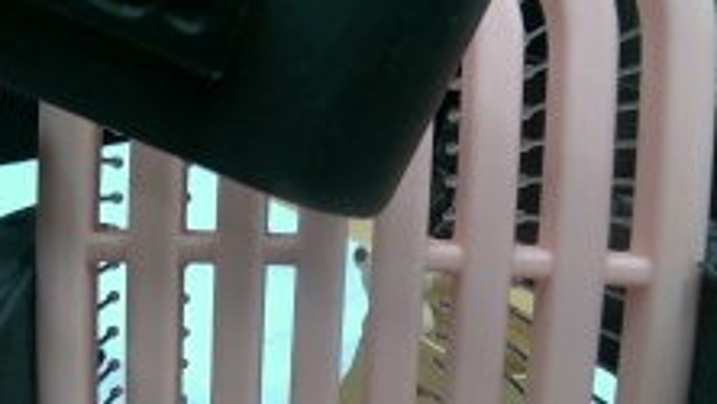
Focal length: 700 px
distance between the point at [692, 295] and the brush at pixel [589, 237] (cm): 1.2
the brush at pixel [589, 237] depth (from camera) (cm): 7.2
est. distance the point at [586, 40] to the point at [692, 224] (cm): 2.1
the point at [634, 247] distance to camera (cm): 7.5
